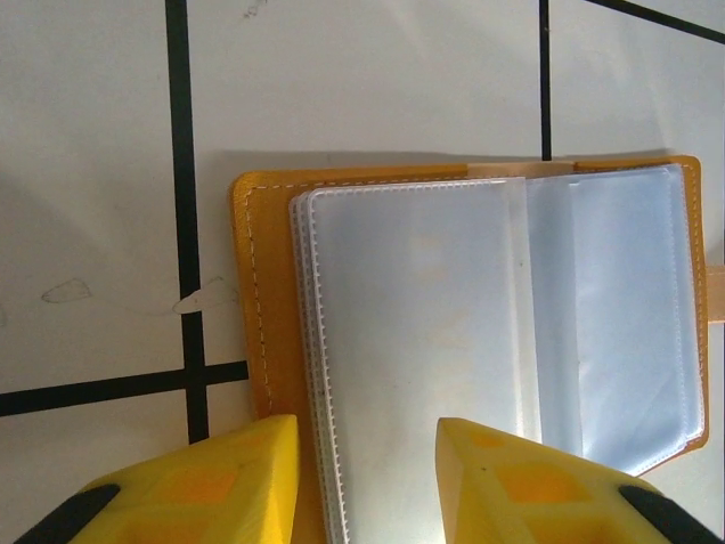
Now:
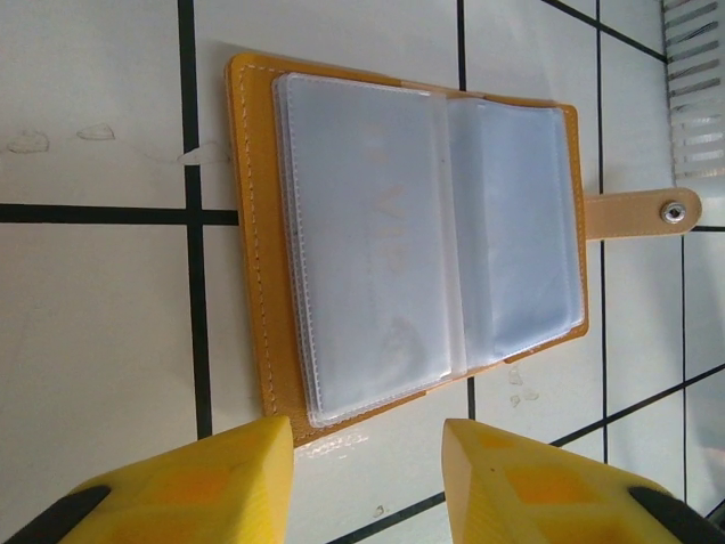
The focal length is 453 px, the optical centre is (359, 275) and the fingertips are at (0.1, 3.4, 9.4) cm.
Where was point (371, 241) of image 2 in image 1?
[424, 387]
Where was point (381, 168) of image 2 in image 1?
[437, 288]
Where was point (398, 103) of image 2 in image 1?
[461, 200]
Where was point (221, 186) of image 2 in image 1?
[230, 332]
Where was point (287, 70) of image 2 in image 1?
[311, 182]
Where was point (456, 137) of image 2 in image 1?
[538, 227]
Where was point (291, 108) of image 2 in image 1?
[314, 235]
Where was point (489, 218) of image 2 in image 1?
[581, 325]
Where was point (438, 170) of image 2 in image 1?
[514, 277]
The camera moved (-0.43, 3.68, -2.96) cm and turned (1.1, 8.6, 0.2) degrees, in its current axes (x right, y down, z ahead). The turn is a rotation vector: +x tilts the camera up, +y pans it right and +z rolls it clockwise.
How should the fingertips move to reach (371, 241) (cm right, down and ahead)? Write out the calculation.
In image 1: (424, 387)
Lens distortion: small
With the camera's turn undone = (424, 387) rotated by (-1.1, -8.6, -0.2) degrees = (356, 395)
Parallax in y = 395 - 241 = 154 px
Pixels from centre = 395 - 275 = 120 px
Depth = (focal length · move down - pixels from centre · move ahead) / parallax = (453 · 3.68 - 120 · (-2.96)) / 154 = (1667.04 - (-355.2)) / 154 = 2022.24 / 154 = 13.1 cm
Right of the camera = (x - centre x) · depth / focal length = (371 - 359) · 13.1 / 453 = 0.3 cm
Down from the camera = (y - centre y) · depth / focal length = (241 - 275) · 13.1 / 453 = -1.0 cm
Offset = (right, down, depth) - fingertips = (0.3, -1.0, 13.1) - (0.1, 3.4, 9.4) = (0.2, -4.4, 3.7) cm
Between the fingers? no
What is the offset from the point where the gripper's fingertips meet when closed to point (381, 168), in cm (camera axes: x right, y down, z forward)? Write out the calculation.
In image 1: (437, 288)
Lens distortion: small
With the camera's turn undone = (437, 288) rotated by (-1.1, -8.6, -0.2) degrees = (368, 296)
Parallax in y = 296 - 168 = 128 px
Pixels from centre = 296 - 275 = 21 px
Depth = (focal length · move down - pixels from centre · move ahead) / parallax = (453 · 3.68 - 21 · (-2.96)) / 128 = (1667.04 - (-62.16)) / 128 = 1729.2 / 128 = 13.5 cm
Right of the camera = (x - centre x) · depth / focal length = (381 - 359) · 13.5 / 453 = 0.7 cm
Down from the camera = (y - centre y) · depth / focal length = (168 - 275) · 13.5 / 453 = -3.2 cm
Offset = (right, down, depth) - fingertips = (0.7, -3.2, 13.5) - (0.1, 3.4, 9.4) = (0.6, -6.6, 4.1) cm
Between the fingers? no
